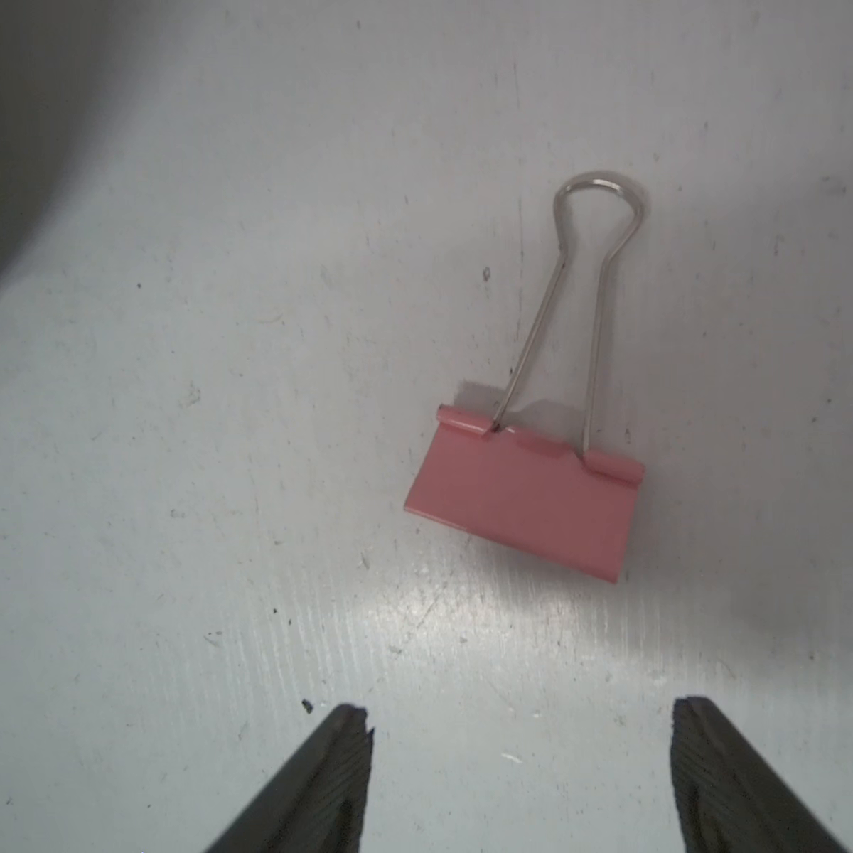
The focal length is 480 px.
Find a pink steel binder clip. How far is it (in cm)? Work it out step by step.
Position in the image: (505, 484)
Opposite edges: (510, 545), (634, 188)
Apparent span = √((634 - 510)² + (545 - 188)²) = 378 px
Physical span ≈ 7.8 cm
Depth = focal length × physical span / apparent span = 480 × 7.8 / 378 = 9.9 cm
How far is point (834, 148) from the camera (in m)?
0.097
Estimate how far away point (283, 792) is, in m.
0.068
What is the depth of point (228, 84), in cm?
12.2
